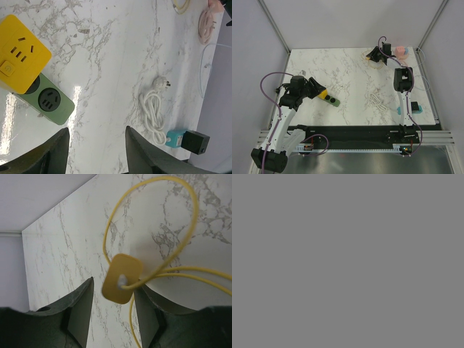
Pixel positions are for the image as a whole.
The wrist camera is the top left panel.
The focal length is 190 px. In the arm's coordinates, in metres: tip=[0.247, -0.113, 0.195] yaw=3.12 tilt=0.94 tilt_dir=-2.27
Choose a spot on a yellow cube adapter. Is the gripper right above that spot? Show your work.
Yellow cube adapter: at (8, 54)
Going straight down, the gripper lands at: (17, 101)
Offset right in the picture ≈ -0.033 m
Offset up in the picture ≈ 0.061 m
Picture right, in the arm's axes = (cos(yaw), sin(yaw)) = (cos(3.12), sin(3.12)) = (-1.000, 0.022)
Picture up, in the arm's axes = (-sin(yaw), cos(yaw)) = (-0.022, -1.000)
Move = offset right × picture right + offset up × picture up = -0.033 × (-1.000, 0.022) + 0.061 × (-0.022, -1.000) = (0.032, -0.062) m
New position = tip + move = (0.247, -0.113) + (0.032, -0.062) = (0.279, -0.175) m
Length of the move = √(0.032² + (-0.062)²) = 0.070 m
Lined up (within 0.02 m)? 0.070 ≥ 0.02, so no
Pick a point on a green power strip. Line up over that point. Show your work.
Green power strip: at (54, 106)
Going straight down, the gripper lands at: (17, 101)
Offset right in the picture ≈ 0.046 m
Offset up in the picture ≈ -0.009 m
Picture right, in the arm's axes = (cos(yaw), sin(yaw)) = (cos(3.12), sin(3.12)) = (-1.000, 0.022)
Picture up, in the arm's axes = (-sin(yaw), cos(yaw)) = (-0.022, -1.000)
Move = offset right × picture right + offset up × picture up = 0.046 × (-1.000, 0.022) + (-0.009) × (-0.022, -1.000) = (-0.046, 0.010) m
New position = tip + move = (0.247, -0.113) + (-0.046, 0.010) = (0.201, -0.103) m
Length of the move = √((-0.046)² + 0.010²) = 0.047 m
Lined up to begin with (within 0.02 m)? 0.047 ≥ 0.02, so no
